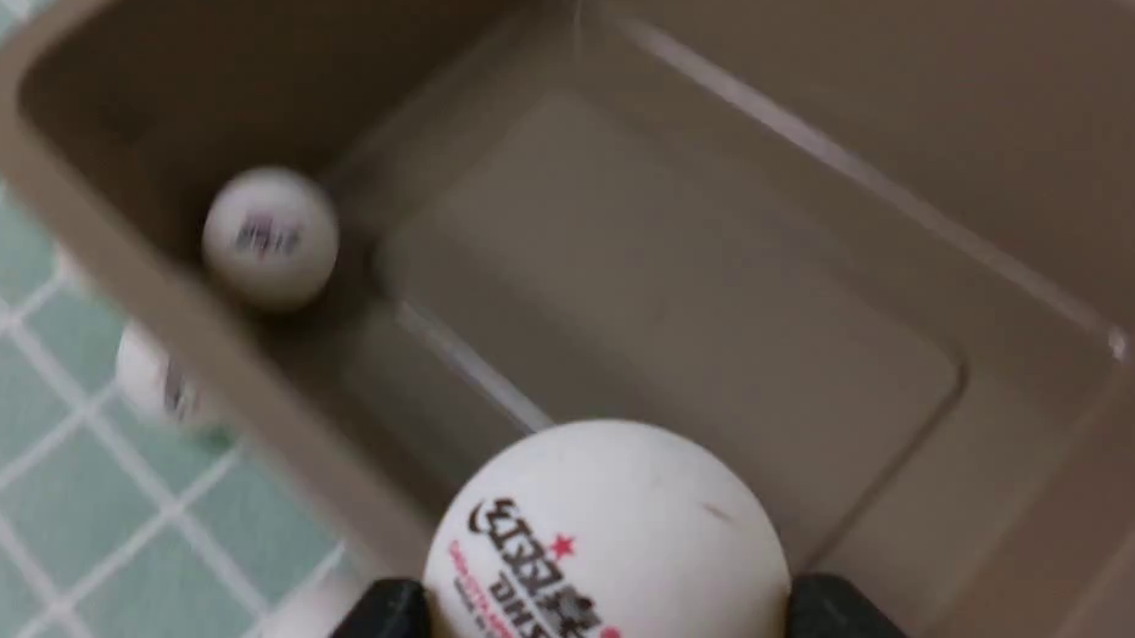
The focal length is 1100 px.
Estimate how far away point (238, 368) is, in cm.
23.6
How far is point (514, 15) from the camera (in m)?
0.39
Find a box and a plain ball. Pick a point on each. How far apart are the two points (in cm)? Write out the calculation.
Box: at (836, 192), depth ≈ 34.4 cm
Plain ball: at (609, 576), depth ≈ 10.1 cm
Offset across the image ≈ 10.9 cm
Depth offset = 34.4 - 10.1 = 24.3 cm
Total distance = √(offset across the image² + depth offset²) = √(10.9² + 24.3²) = 26.6 cm
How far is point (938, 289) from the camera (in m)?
0.33
